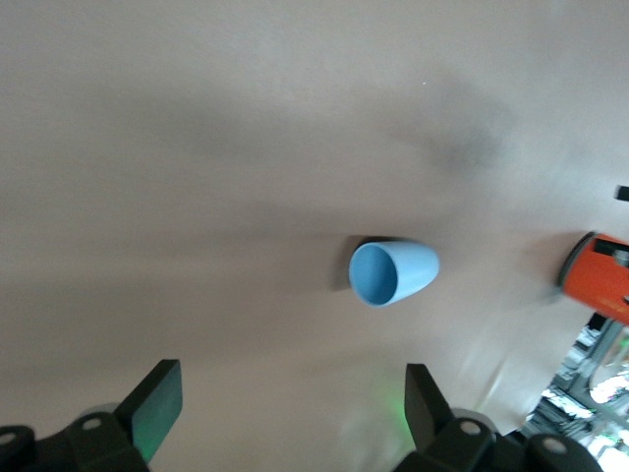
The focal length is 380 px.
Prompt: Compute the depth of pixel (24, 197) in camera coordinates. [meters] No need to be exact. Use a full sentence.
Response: From the lens, pixel (24, 197) is about 0.26 m away.

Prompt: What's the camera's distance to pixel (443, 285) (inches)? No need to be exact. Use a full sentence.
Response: Pixel (443, 285) sits 25 in from the camera.

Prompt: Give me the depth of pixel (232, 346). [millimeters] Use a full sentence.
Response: From where the picture was taken, pixel (232, 346) is about 430 mm away.

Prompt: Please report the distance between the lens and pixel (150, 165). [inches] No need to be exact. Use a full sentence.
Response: Measured from the camera, pixel (150, 165) is 12 in away.

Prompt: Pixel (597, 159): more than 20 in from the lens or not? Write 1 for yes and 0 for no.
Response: 1

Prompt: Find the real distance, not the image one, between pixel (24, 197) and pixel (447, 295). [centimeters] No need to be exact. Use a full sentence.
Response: The distance separating pixel (24, 197) and pixel (447, 295) is roughly 61 cm.

